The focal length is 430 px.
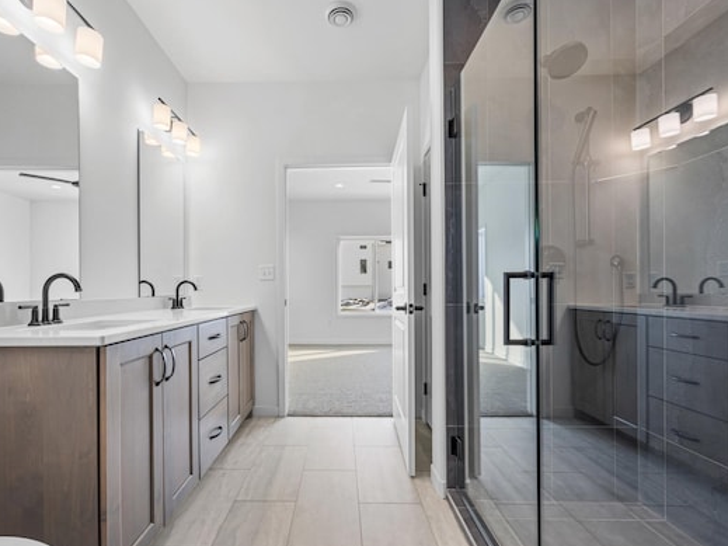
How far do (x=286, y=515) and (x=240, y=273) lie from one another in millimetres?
2024

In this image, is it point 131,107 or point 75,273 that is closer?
point 75,273

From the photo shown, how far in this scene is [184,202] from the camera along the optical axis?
3382mm

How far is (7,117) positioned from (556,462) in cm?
230

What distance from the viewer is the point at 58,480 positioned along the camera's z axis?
1.18 metres

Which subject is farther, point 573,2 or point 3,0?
point 3,0

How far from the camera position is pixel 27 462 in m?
1.18

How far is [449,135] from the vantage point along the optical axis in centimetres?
223

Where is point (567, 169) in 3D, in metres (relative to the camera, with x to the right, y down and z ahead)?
(0.59, -0.30, 1.33)

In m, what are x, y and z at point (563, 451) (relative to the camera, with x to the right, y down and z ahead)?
(0.60, 0.54, 1.35)

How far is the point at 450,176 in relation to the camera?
2206 mm

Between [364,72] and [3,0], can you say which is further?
[364,72]

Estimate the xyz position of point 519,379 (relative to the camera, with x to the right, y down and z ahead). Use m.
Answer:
(0.57, 0.39, 1.64)

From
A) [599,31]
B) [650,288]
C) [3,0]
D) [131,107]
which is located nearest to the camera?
[650,288]

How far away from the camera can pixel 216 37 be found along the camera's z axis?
288 cm

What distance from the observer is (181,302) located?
305cm

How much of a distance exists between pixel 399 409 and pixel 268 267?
1.51 metres

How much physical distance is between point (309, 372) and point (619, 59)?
14.5 feet

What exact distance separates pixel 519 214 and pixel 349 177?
4.58m

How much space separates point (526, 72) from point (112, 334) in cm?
164

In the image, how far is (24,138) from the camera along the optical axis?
1.66 metres

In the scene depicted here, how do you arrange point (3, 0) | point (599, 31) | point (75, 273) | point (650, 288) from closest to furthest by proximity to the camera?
point (650, 288) → point (599, 31) → point (3, 0) → point (75, 273)

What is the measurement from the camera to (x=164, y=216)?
2977mm
